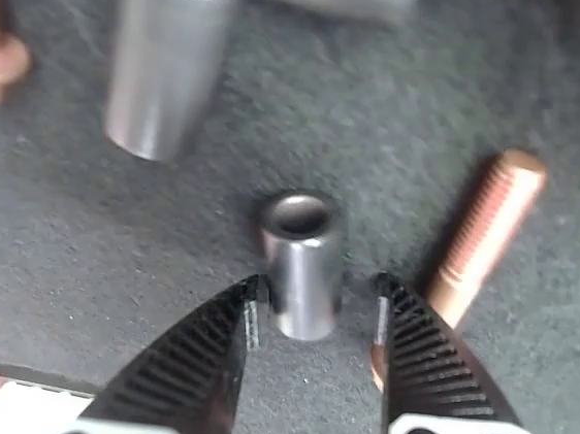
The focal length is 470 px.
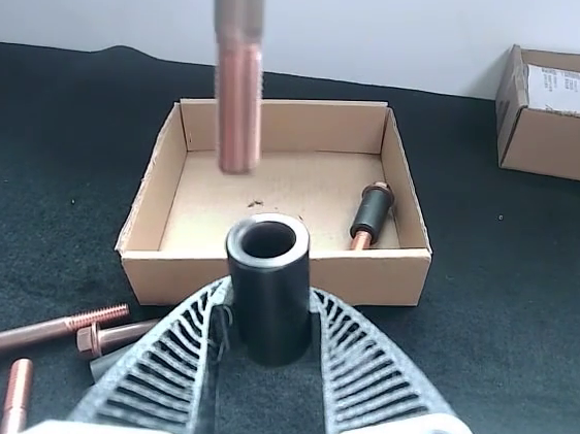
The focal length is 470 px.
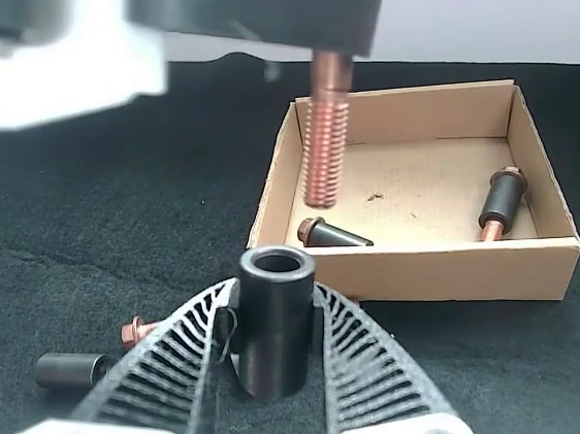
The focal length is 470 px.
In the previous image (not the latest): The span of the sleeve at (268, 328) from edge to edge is 2 cm.
